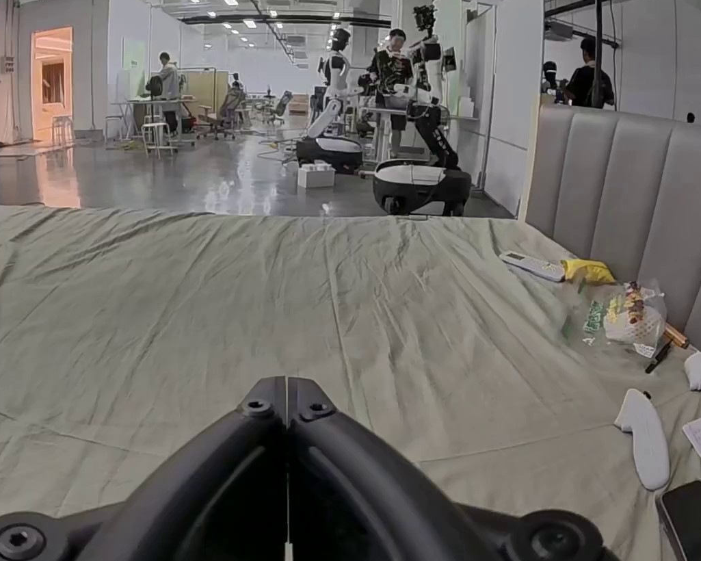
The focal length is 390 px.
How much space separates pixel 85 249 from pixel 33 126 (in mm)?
7405

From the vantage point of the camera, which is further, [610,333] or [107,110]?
[107,110]

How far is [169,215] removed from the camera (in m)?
0.94

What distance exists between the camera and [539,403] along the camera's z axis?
1.431 feet

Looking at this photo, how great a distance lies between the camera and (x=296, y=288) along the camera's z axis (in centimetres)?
65.6

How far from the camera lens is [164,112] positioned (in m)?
5.18

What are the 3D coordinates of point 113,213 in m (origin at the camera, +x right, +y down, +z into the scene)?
(-0.648, -0.170, 0.920)

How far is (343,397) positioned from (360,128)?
173.70 inches

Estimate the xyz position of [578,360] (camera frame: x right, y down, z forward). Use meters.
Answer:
(0.333, 0.125, 0.507)

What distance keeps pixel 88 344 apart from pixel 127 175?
406.5 centimetres

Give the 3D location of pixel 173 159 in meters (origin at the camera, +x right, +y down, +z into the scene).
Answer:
(-2.281, -1.539, 4.474)

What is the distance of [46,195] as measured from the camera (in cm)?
288.3

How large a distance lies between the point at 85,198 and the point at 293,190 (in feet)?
6.34

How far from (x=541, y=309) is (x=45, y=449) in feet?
2.36

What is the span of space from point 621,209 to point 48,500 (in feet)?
3.28

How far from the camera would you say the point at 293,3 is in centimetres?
612.6

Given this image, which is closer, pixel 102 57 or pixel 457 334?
pixel 457 334

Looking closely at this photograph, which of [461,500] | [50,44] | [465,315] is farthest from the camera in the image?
[50,44]

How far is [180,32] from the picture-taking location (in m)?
5.77

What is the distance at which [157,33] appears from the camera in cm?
574.1

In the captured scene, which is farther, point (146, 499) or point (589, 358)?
point (589, 358)

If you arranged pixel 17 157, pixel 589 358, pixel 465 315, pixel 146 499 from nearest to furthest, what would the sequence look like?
pixel 146 499, pixel 589 358, pixel 465 315, pixel 17 157

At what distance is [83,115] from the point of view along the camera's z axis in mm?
5431
